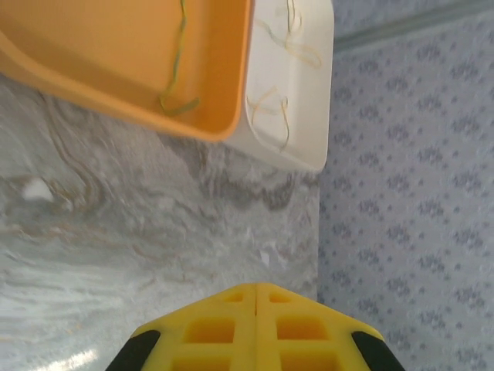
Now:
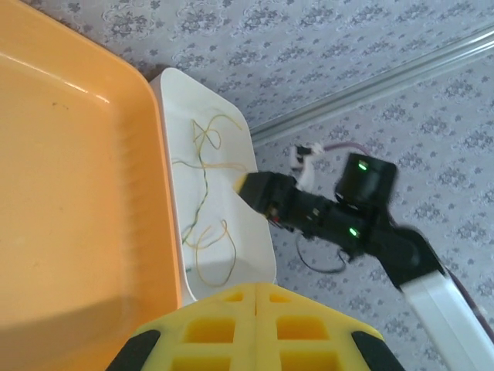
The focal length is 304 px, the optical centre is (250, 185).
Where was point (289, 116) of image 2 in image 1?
[376, 25]
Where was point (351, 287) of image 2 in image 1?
[393, 216]
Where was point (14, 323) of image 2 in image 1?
[92, 61]
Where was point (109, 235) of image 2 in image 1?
[183, 42]
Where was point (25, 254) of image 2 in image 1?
[111, 10]
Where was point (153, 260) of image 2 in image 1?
[219, 75]
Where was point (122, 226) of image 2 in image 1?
[196, 40]
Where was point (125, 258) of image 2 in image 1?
[192, 70]
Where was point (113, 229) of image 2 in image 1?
[188, 40]
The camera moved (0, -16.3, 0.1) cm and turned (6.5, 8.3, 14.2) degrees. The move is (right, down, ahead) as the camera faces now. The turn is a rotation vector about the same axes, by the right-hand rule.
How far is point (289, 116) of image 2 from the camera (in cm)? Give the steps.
Same point in image 1: (376, 25)
Lens distortion: small
Without the rotation = (376, 25) rotated by (-6.5, -8.3, -14.2) degrees = (288, 53)
Disparity in y = 53 − 116 = -63 px
Pixels from centre = 53 − 185 = -132 px
Depth = (focal length × move down − pixels from centre × move ahead) ÷ disparity = (304 × (-16.3) − (-132) × 0.1) ÷ (-63) = (-4955.2 − (-13.2)) ÷ (-63) = -4942 ÷ (-63) = 78.4 cm
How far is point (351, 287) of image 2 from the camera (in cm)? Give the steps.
Same point in image 1: (393, 216)
Lens distortion: small
Without the rotation = (393, 216) rotated by (-6.5, -8.3, -14.2) degrees = (351, 219)
Disparity in y = 219 − 287 = -68 px
Pixels from centre = 219 − 185 = 34 px
Depth = (focal length × move down − pixels from centre × move ahead) ÷ disparity = (304 × (-16.3) − 34 × 0.1) ÷ (-68) = (-4955.2 − 3.4) ÷ (-68) = -4958.6 ÷ (-68) = 72.9 cm
